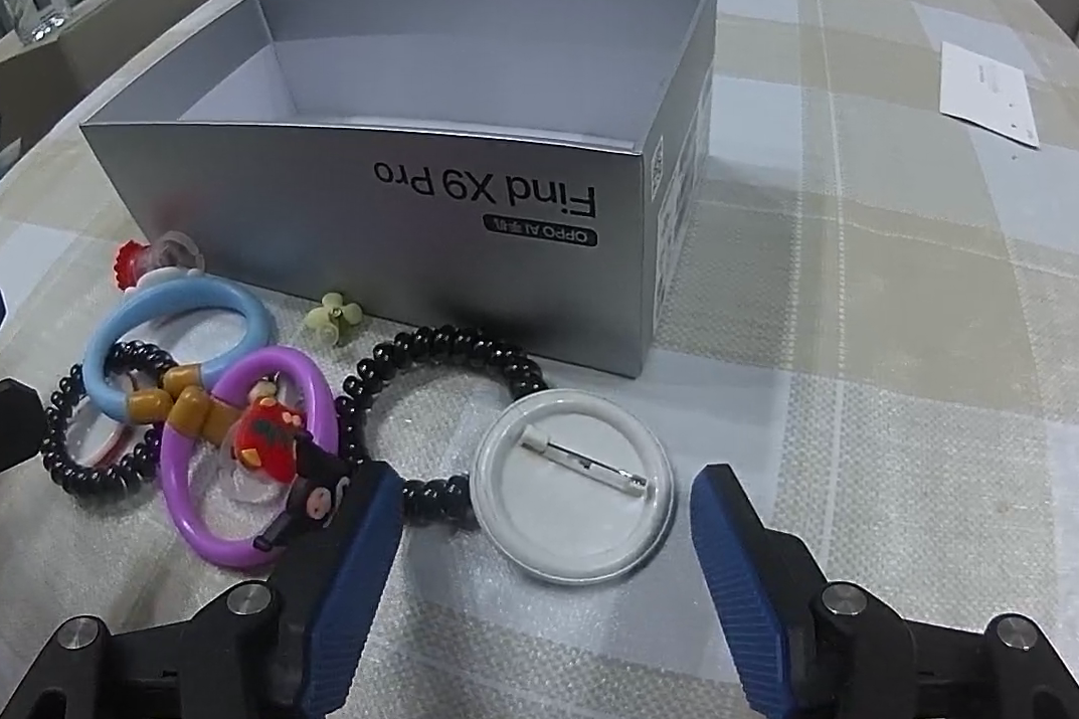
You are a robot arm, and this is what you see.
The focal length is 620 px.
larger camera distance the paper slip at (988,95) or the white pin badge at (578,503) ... The paper slip
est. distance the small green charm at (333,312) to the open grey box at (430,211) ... 5.2 cm
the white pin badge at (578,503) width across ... 4.4 cm
